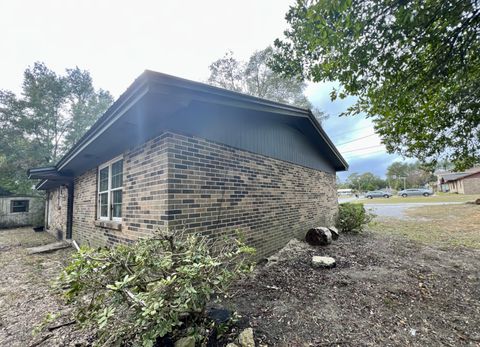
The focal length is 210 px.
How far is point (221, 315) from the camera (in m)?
2.592
